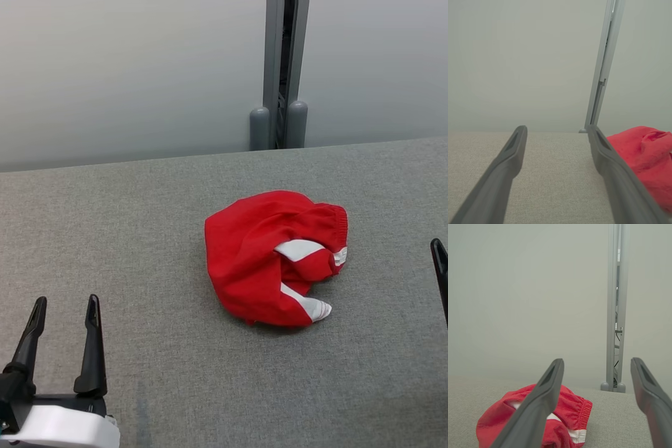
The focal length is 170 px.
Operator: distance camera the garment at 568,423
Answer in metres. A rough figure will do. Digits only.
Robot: 0.24
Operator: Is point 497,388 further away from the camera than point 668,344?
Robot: no
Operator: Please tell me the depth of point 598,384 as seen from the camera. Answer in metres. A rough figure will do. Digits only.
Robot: 0.74
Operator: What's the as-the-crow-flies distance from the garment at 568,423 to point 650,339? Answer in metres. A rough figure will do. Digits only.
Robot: 0.52
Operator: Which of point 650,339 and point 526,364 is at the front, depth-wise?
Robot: point 650,339
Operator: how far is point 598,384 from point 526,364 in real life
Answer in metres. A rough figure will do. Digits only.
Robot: 0.36
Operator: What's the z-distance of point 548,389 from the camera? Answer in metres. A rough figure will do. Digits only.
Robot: 0.08
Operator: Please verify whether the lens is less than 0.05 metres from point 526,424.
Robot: no
